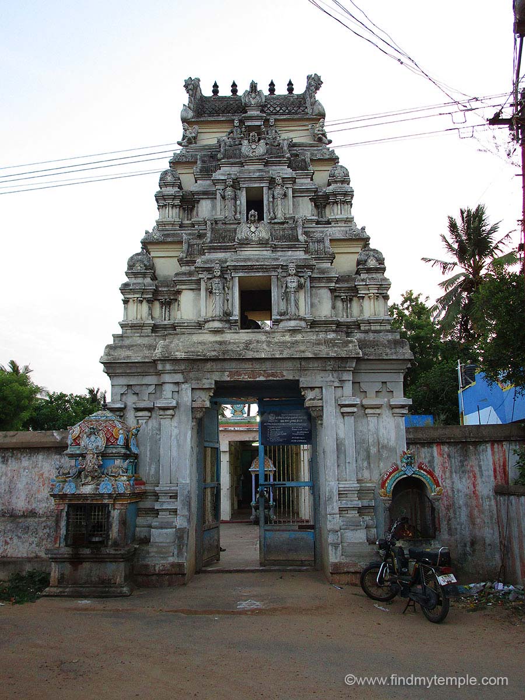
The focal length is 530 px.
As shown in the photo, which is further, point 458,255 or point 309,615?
point 458,255

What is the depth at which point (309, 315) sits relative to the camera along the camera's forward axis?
36.4 ft

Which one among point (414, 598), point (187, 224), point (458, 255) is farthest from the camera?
point (458, 255)

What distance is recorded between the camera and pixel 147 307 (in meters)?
11.5

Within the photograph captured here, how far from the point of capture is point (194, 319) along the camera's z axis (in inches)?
444

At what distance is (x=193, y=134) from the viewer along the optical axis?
1462 centimetres

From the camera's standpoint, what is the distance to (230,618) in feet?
25.7

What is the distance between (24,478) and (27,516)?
29.6 inches

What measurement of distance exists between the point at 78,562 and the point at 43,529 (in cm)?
169

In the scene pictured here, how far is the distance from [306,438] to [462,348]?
14261 millimetres

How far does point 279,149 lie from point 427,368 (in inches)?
763

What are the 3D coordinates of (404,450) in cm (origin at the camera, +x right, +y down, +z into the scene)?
(276, 194, 1034)

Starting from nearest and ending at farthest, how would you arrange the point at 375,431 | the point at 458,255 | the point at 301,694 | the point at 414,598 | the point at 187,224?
the point at 301,694, the point at 414,598, the point at 375,431, the point at 187,224, the point at 458,255

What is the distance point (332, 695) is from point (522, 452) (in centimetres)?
638

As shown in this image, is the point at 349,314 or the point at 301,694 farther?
the point at 349,314

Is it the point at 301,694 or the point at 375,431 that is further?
the point at 375,431

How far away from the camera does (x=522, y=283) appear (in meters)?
8.76

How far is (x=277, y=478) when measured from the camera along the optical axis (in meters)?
11.9

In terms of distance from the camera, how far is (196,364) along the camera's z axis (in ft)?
34.8

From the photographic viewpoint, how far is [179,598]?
352 inches

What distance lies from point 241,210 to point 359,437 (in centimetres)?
577

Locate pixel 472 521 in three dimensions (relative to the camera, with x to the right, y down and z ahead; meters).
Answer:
(3.99, 3.26, 10.13)

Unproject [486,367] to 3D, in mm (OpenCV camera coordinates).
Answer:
(3903, 300, 9297)
